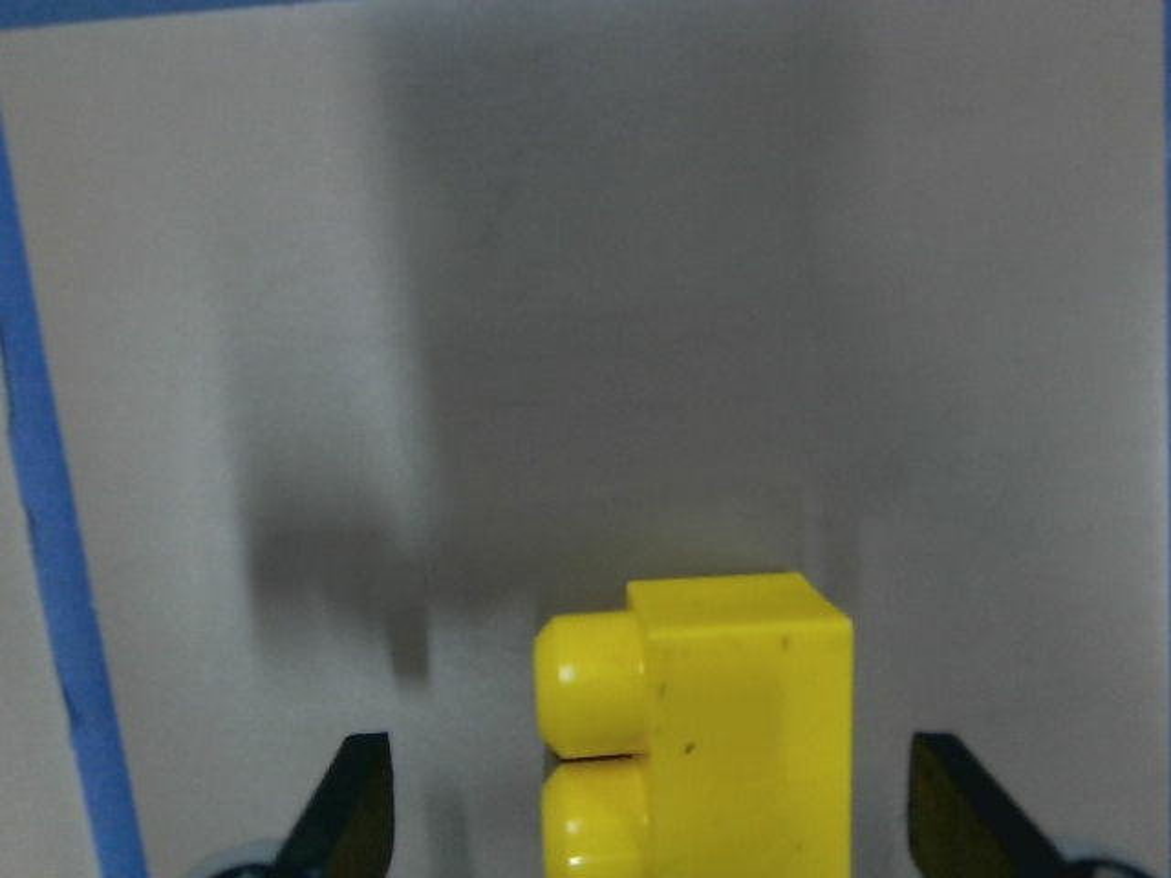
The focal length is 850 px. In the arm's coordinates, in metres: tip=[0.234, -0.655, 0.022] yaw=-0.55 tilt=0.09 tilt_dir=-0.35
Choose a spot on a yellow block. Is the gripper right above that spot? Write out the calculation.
Yellow block: at (732, 730)
Going straight down, the gripper lands at: (656, 746)
Gap right in the picture ≈ 0.012 m
Gap up in the picture ≈ 0.006 m
Picture right, in the arm's axes = (cos(yaw), sin(yaw)) = (cos(-0.55), sin(-0.55)) = (0.853, -0.523)
Picture up, in the arm's axes = (-sin(yaw), cos(yaw)) = (0.523, 0.853)
Move = gap right · picture right + gap up · picture up = 0.012 · (0.853, -0.523) + 0.006 · (0.523, 0.853) = (0.013, -0.001) m
Target = tip + move = (0.234, -0.655) + (0.013, -0.001) = (0.247, -0.656) m
Distance to move = √(0.013² + (-0.001)²) = 0.013 m
Lined up (within 0.02 m)? 0.013 < 0.02, so yes
